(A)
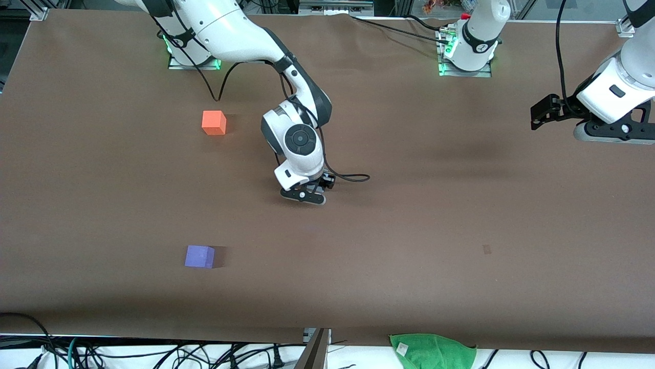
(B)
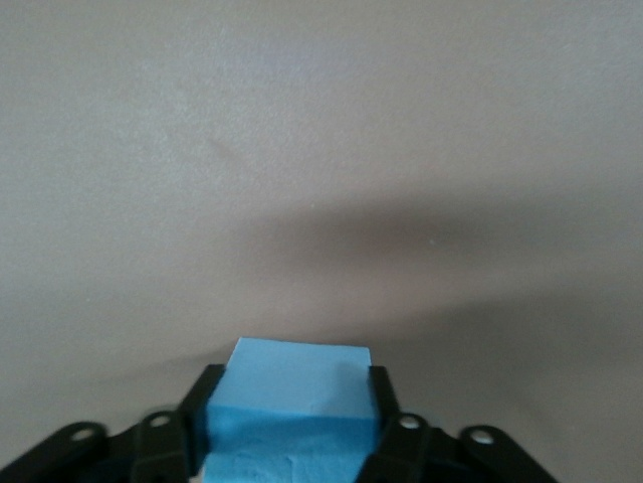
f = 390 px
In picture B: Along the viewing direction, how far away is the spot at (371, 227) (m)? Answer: approx. 0.175 m
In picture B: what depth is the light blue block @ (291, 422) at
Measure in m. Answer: approx. 0.127 m
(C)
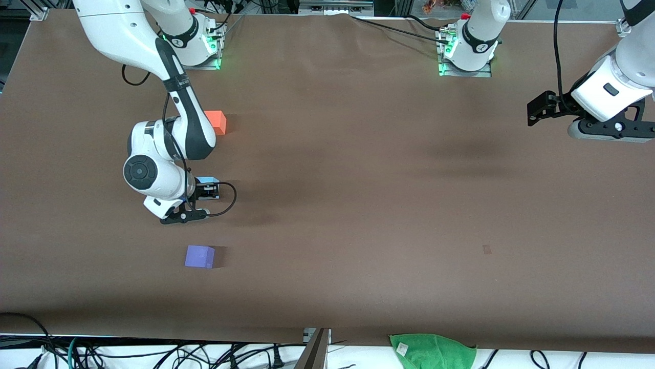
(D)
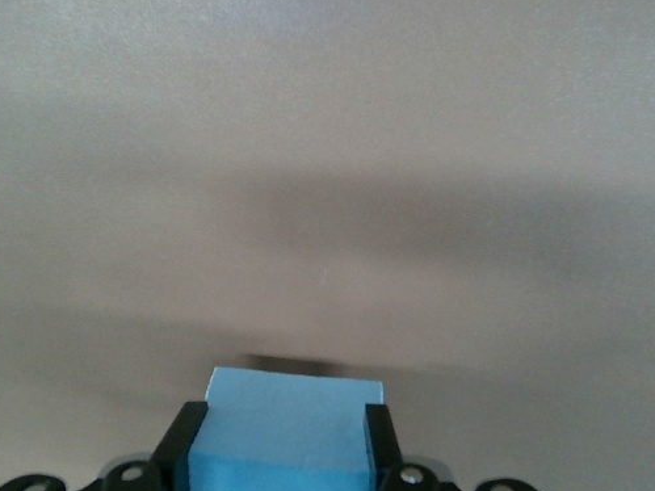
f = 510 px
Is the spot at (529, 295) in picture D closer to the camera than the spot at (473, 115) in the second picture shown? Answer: no
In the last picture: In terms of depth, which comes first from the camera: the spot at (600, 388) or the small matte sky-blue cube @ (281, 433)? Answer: the small matte sky-blue cube @ (281, 433)
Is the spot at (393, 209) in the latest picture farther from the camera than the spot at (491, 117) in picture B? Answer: yes
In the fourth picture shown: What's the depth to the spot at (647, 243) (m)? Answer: approx. 0.195 m
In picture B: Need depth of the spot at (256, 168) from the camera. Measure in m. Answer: approx. 0.173 m
